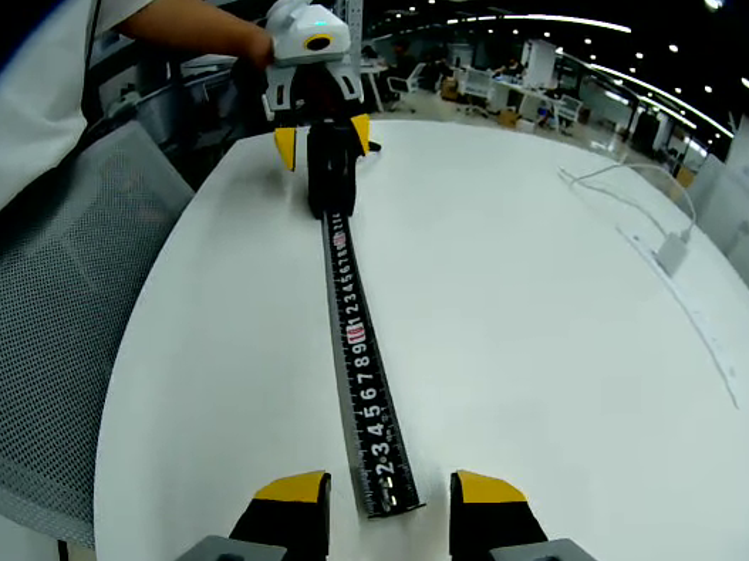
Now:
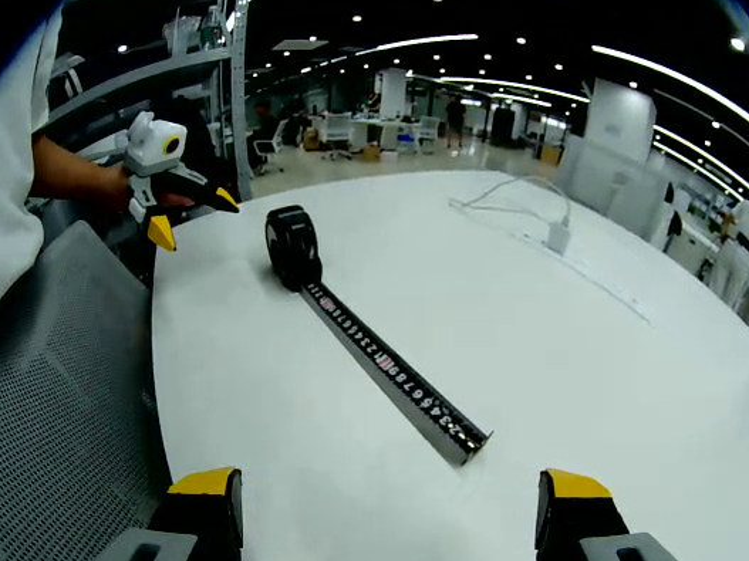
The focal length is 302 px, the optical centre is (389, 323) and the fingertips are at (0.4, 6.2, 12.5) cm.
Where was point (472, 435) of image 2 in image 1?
[402, 490]
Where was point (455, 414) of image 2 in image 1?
[397, 446]
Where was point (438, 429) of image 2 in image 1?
[361, 459]
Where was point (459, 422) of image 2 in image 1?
[396, 461]
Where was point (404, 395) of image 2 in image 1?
[350, 389]
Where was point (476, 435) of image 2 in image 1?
[407, 493]
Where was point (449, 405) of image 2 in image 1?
[397, 430]
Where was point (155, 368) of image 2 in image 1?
[154, 270]
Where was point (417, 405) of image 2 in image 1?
[356, 410]
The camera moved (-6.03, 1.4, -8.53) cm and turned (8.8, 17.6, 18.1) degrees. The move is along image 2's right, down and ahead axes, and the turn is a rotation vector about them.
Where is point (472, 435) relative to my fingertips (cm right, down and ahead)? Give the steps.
Match in image 1: (402, 490)
Lens distortion: noticeable, but triangulation still works here
With the camera's turn undone = (402, 490) rotated by (-8.8, -17.6, -18.1) degrees = (372, 559)
Shift in y = 559 - 435 = 124 px
Pixels from centre = 559 - 323 = 236 px
Depth = (focal length * move down - pixels from centre * move ahead) / shift = (302 * 1.4 - 236 * (-8.53)) / 124 = (422.8 - (-2013.08)) / 124 = 2435.88 / 124 = 19.6 cm
Right of the camera ~ 5.8 cm
Down from the camera ~ 7.9 cm
From the fingertips = (right, down, depth) - fingertips = (5.8, 7.9, 19.6) - (0.4, 6.2, 12.5) = (5.4, 1.7, 7.1) cm
Would closing now pinch that exact spot? no
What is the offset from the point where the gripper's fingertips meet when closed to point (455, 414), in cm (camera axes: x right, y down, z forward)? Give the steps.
Match in image 1: (397, 446)
Lens distortion: small
With the camera's turn undone = (397, 446) rotated by (-8.8, -17.6, -18.1) degrees = (351, 513)
Shift in x = 351 - 455 = -104 px
Pixels from centre = 351 - 389 = -38 px
Depth = (focal length * move right - pixels from centre * move ahead) / shift = (302 * (-6.03) - (-38) * (-8.53)) / (-104) = (-1821.06 - 324.14) / (-104) = -2145.2 / (-104) = 20.6 cm
Right of the camera ~ 4.7 cm
Down from the camera ~ 6.5 cm
From the fingertips = (right, down, depth) - fingertips = (4.7, 6.5, 20.6) - (0.4, 6.2, 12.5) = (4.3, 0.3, 8.1) cm
Would closing now pinch that exact spot? no
